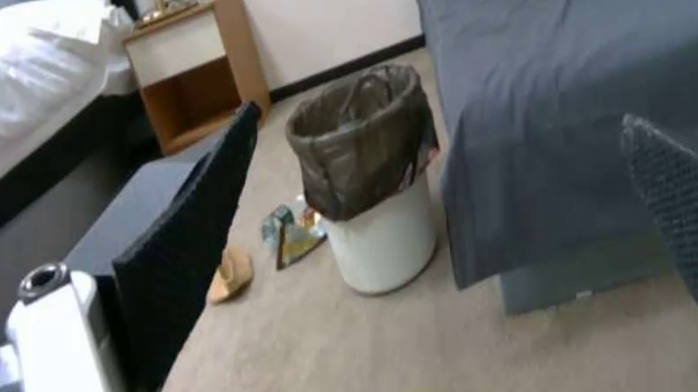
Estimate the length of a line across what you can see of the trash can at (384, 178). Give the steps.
Real size ≈ 21.6 cm
Edges: (308, 203), (427, 165)
Size in the image = sqrt((427 - 308)^2 + (203 - 165)^2) = 125 px
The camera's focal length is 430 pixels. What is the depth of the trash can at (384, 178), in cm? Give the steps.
Depth = focal length * real size / size in the image = 430 * 21.6 / 125 = 74.3 cm
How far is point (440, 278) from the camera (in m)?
0.77
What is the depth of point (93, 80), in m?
1.44
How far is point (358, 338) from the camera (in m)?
0.72
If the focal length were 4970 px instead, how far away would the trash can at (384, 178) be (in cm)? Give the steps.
Depth = focal length * real size / size in the image = 4970 * 21.6 / 125 = 858.8 cm
